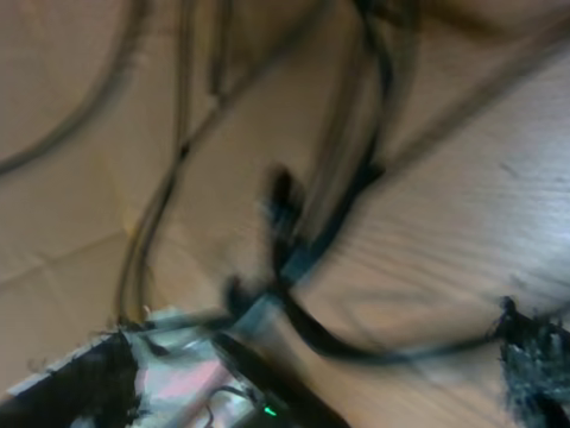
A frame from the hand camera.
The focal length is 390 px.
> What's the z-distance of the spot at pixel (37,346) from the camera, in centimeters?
80.3 centimeters
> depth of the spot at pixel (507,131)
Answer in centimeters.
13.2 centimeters
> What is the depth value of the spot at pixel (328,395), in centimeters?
37.7 centimeters
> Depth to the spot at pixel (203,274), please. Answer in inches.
21.7 inches
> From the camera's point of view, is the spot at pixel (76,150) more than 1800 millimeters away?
No
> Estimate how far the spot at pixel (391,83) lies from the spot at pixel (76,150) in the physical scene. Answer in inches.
31.3 inches
